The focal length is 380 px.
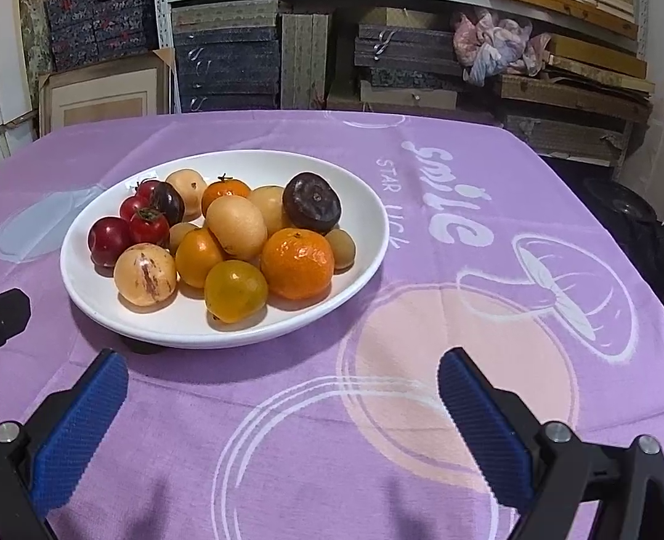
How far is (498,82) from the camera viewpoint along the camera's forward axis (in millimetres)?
1081

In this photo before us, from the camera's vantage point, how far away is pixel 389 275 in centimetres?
29.2

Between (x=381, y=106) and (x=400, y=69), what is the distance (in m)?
0.15

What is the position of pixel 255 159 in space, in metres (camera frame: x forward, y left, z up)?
(0.378, 0.078, 0.115)

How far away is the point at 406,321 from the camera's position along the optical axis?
25.5cm

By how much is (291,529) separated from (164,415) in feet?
0.31

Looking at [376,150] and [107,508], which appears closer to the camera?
[107,508]

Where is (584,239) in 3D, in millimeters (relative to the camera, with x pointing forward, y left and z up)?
(353, -284, 28)

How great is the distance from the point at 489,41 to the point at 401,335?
1.22 m

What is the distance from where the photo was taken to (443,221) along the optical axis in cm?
36.0

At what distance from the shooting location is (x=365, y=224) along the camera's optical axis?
0.30 metres

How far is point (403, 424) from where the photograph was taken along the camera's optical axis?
7.65 inches

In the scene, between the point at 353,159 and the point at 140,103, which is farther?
the point at 140,103

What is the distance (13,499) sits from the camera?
0.134ft

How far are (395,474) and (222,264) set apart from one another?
155mm

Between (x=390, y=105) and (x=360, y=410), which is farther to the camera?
(x=390, y=105)

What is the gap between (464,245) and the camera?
13.01 inches
